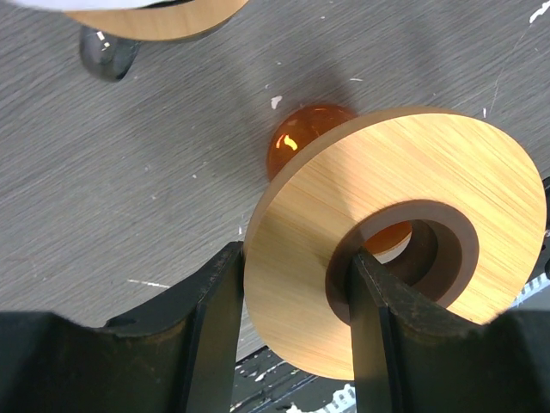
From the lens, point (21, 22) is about 0.235 m away.
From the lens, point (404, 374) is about 0.066 m away.
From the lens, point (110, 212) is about 0.284 m away.
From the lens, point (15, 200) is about 0.269 m away.
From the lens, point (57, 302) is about 0.301 m away.
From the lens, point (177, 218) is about 0.295 m away.
